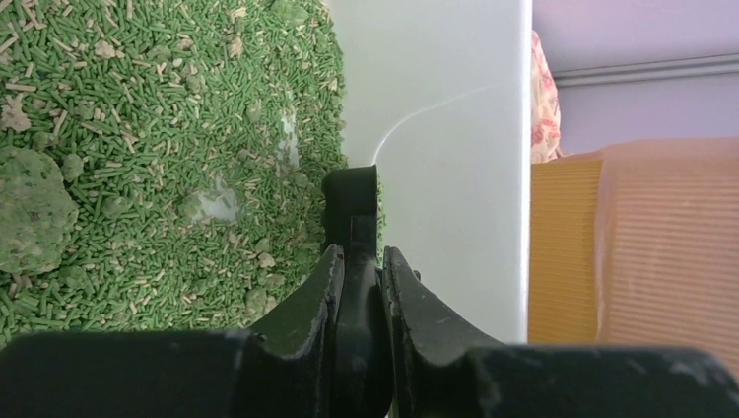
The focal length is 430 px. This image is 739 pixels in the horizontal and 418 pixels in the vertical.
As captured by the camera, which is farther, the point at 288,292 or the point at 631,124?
the point at 631,124

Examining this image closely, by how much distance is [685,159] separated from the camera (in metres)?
0.34

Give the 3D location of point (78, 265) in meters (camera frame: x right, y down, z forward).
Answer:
(-0.111, 0.022, 0.160)

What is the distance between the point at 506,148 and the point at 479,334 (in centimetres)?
23.9

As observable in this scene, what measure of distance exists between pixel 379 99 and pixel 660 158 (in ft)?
0.77

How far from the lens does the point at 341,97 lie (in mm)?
309

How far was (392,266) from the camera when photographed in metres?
0.13

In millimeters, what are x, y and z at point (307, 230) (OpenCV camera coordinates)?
(-43, 15, 298)

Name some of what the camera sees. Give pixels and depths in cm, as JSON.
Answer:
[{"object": "orange bag", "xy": [649, 250], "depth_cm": 32.2}]

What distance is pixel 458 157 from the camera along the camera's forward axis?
0.31m

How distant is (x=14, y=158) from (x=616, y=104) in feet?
3.23

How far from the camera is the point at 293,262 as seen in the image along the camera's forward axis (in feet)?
0.93

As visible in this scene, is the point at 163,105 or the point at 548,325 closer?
the point at 163,105

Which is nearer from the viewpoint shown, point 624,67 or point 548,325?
point 548,325

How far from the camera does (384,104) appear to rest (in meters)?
0.32

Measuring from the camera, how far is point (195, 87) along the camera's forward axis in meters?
0.20

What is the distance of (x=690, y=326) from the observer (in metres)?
0.30

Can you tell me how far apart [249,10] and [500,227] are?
21.6 centimetres
